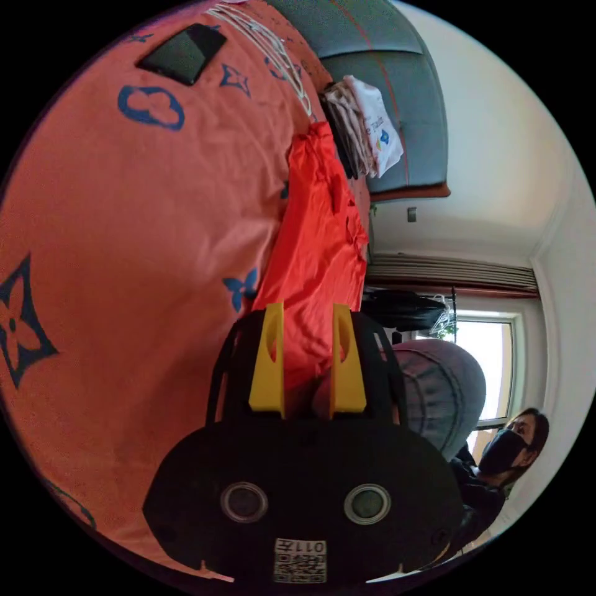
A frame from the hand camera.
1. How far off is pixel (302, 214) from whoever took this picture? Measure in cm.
approx. 20.7cm
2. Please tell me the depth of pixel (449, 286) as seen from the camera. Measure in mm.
approx. 1405mm
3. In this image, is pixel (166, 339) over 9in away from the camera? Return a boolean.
false
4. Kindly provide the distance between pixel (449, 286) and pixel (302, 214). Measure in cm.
approx. 194.8cm
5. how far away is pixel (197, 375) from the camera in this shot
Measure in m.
approx. 0.121m
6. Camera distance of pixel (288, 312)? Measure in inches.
approx. 9.3in
